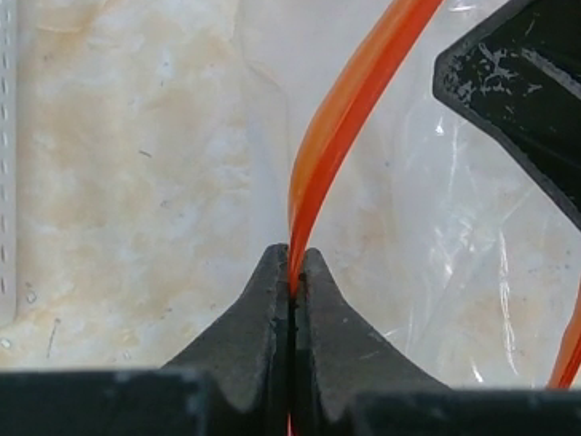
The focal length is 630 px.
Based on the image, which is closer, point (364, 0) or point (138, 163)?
point (138, 163)

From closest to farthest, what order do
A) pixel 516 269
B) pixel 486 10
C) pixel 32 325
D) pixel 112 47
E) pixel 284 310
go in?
pixel 284 310, pixel 32 325, pixel 516 269, pixel 112 47, pixel 486 10

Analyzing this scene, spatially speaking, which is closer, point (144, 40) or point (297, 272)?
point (297, 272)

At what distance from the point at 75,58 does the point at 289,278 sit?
276 millimetres

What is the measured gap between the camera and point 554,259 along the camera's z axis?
0.33m

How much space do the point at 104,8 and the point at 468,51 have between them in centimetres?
27.6

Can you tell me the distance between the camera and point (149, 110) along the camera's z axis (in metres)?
0.34

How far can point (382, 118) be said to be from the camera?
352 mm

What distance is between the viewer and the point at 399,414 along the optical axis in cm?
3.3

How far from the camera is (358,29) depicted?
362 millimetres

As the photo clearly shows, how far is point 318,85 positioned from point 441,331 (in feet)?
0.49

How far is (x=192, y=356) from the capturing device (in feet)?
0.29

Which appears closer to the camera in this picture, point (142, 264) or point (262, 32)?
point (142, 264)

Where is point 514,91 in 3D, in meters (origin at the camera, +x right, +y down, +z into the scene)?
(0.051, -0.028, 0.139)

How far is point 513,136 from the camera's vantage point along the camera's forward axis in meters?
0.14

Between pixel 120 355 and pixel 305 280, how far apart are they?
0.20 m

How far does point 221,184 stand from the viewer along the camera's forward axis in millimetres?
333

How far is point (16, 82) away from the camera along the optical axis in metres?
0.34

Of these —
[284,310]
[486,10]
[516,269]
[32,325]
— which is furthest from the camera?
[486,10]

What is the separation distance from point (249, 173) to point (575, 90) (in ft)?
0.74

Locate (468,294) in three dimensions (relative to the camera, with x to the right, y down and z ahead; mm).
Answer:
(92, 39, 323)

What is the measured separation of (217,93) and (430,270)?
151 millimetres

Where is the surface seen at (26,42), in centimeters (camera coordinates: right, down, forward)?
(-15.1, -10.0, 35.0)
